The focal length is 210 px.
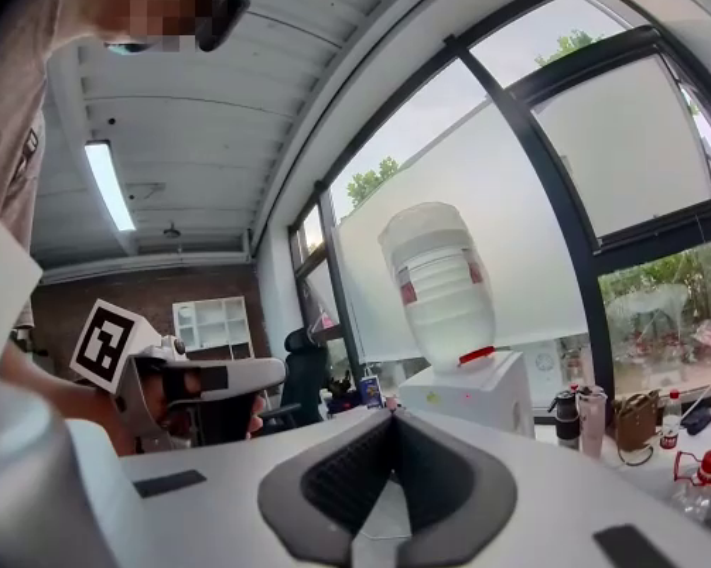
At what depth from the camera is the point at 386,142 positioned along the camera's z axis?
4.752ft

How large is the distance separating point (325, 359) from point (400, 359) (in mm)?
579

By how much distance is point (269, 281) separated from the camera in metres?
2.845

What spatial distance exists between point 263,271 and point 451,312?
3.048 meters

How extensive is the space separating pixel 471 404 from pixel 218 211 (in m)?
3.243

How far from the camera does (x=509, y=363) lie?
1.441 ft

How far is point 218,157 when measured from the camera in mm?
1822

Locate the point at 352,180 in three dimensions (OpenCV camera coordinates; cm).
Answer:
(-4.4, -91.1, 181.9)

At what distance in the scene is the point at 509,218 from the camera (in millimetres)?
808

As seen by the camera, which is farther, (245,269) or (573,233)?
(245,269)

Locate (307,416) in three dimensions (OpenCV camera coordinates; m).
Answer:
(-0.340, 0.849, 1.256)

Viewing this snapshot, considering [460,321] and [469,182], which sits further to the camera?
[469,182]

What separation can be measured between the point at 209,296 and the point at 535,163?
3.733 metres

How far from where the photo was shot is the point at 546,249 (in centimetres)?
67.9

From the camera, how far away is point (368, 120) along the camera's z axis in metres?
1.517

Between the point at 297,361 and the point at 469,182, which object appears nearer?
the point at 469,182

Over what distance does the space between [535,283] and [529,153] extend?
558mm

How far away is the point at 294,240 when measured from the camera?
282.2cm

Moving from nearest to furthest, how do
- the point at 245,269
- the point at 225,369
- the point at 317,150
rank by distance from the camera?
the point at 225,369 < the point at 317,150 < the point at 245,269

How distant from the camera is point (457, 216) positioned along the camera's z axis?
551 millimetres

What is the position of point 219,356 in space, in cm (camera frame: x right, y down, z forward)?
(-192.4, 96.2, 272.5)

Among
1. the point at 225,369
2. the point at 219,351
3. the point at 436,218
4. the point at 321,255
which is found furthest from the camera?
the point at 219,351

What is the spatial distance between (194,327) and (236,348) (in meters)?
0.643
